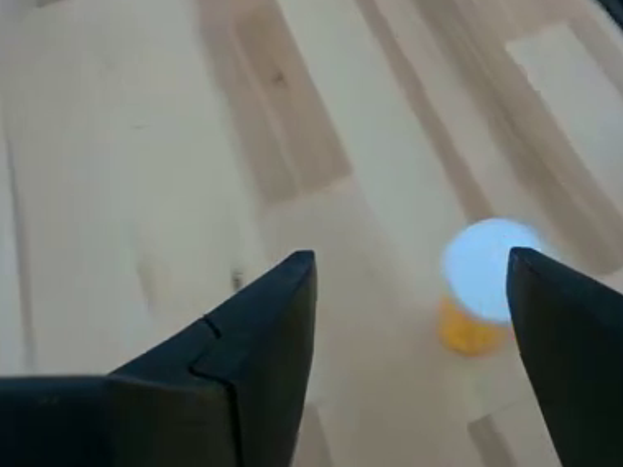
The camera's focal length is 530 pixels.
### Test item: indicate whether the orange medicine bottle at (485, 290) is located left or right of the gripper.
right

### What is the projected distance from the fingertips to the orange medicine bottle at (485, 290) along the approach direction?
16 millimeters

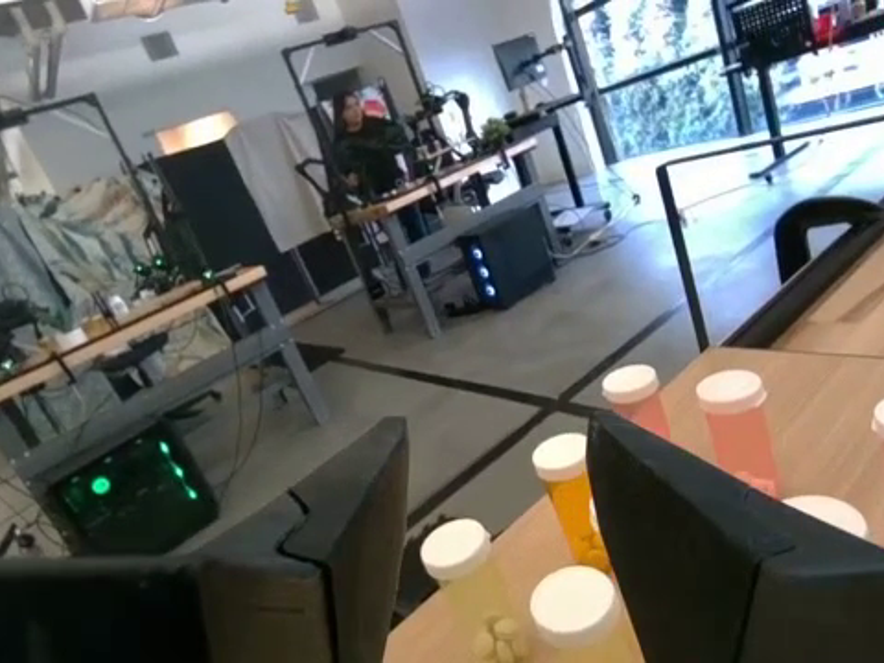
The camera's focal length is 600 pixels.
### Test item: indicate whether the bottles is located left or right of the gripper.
right

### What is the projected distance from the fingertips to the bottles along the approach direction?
128 millimeters

